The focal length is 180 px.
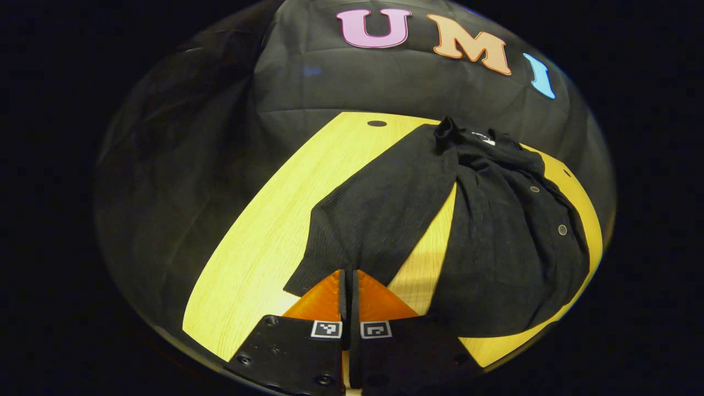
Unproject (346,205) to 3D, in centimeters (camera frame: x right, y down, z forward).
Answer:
(-0.6, 0.7, 19.2)

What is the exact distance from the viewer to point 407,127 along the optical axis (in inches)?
15.49

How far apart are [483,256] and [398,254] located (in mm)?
92

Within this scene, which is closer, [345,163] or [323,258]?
[323,258]

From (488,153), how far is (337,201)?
27.6 cm

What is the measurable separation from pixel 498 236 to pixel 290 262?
0.224 meters

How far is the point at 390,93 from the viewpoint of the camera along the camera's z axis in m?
0.513

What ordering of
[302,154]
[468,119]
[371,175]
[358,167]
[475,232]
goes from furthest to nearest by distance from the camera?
[468,119]
[302,154]
[358,167]
[371,175]
[475,232]

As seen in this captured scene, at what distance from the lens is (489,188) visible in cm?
19.4

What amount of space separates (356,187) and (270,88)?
0.706m

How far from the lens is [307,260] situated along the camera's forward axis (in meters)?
0.144

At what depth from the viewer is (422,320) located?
6.0 centimetres

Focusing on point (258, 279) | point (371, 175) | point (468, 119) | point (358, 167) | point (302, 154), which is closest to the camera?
point (258, 279)

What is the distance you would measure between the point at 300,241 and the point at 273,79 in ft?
2.521

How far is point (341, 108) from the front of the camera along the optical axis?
58.7cm

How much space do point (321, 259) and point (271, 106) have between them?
753mm

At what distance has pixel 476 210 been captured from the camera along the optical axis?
171mm

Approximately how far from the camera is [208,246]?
398mm

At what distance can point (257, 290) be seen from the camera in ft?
0.382

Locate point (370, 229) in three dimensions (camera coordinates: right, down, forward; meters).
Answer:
(0.018, 0.033, 0.169)

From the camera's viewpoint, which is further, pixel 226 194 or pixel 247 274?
pixel 226 194

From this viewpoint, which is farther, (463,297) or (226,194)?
(226,194)

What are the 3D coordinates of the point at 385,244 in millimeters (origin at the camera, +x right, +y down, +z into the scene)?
(32, 48, 156)
